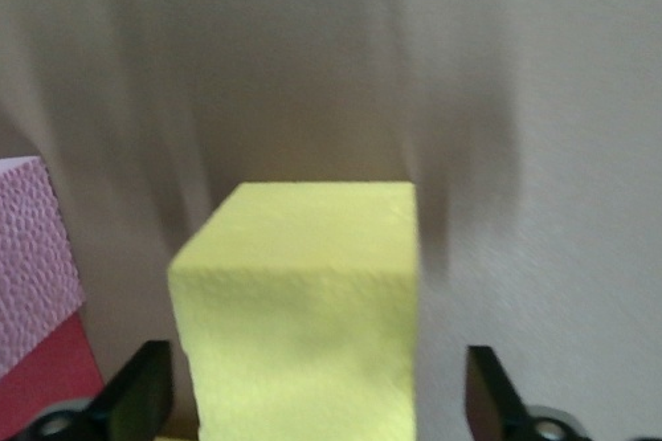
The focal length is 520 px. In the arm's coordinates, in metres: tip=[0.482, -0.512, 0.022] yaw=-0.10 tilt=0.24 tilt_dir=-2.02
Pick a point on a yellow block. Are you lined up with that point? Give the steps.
Yellow block: pixel (293, 286)
Going straight down, the gripper lands at: (320, 373)
Error right in the picture ~ 0.002 m
Error up in the picture ~ 0.052 m
Picture right, in the arm's axes = (cos(yaw), sin(yaw)) = (cos(-0.10), sin(-0.10)) = (0.995, -0.100)
Picture up, in the arm's axes = (-sin(yaw), cos(yaw)) = (0.100, 0.995)
Move = error right * picture right + error up * picture up = 0.002 * (0.995, -0.100) + 0.052 * (0.100, 0.995) = (0.007, 0.052) m
Target = tip + move = (0.482, -0.512) + (0.007, 0.052) = (0.489, -0.460) m
Distance to move = sqrt(0.007**2 + 0.052**2) = 0.052 m
Lined up (within 0.02 m)? 0.052 >= 0.02, so no
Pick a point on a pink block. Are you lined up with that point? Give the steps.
Pink block: pixel (1, 285)
Going straight down, the gripper lands at: (320, 373)
Error right in the picture ~ -0.100 m
Error up in the picture ~ 0.031 m
Picture right, in the arm's axes = (cos(yaw), sin(yaw)) = (cos(-0.10), sin(-0.10)) = (0.995, -0.100)
Picture up, in the arm's axes = (-sin(yaw), cos(yaw)) = (0.100, 0.995)
Move = error right * picture right + error up * picture up = -0.100 * (0.995, -0.100) + 0.031 * (0.100, 0.995) = (-0.096, 0.041) m
Target = tip + move = (0.482, -0.512) + (-0.096, 0.041) = (0.386, -0.471) m
Distance to move = sqrt((-0.096)**2 + 0.041**2) = 0.104 m
Lined up (within 0.02 m)? 0.104 >= 0.02, so no
